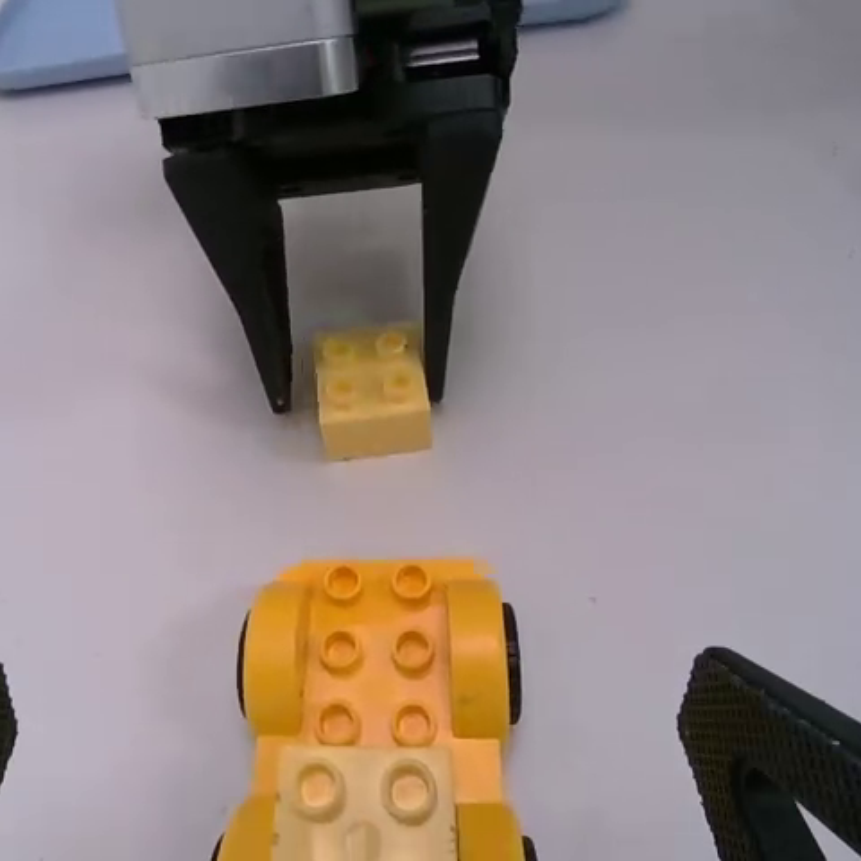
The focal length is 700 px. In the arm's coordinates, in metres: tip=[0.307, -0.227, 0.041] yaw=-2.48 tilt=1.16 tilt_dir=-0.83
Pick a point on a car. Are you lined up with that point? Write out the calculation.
Car: at (379, 686)
Spot straight below the gripper: (390, 770)
Error right in the picture ≈ -0.003 m
Error up in the picture ≈ 0.022 m
Picture right, in the arm's axes = (cos(yaw), sin(yaw)) = (cos(-2.48), sin(-2.48)) = (-0.789, -0.614)
Picture up, in the arm's axes = (-sin(yaw), cos(yaw)) = (0.614, -0.789)
Move = error right × picture right + error up × picture up = -0.003 × (-0.789, -0.614) + 0.022 × (0.614, -0.789) = (0.016, -0.016) m
New position = tip + move = (0.307, -0.227) + (0.016, -0.016) = (0.323, -0.243) m
Length of the move = √(0.016² + (-0.016)²) = 0.023 m
Lined up (within 0.02 m)? 0.023 ≥ 0.02, so no
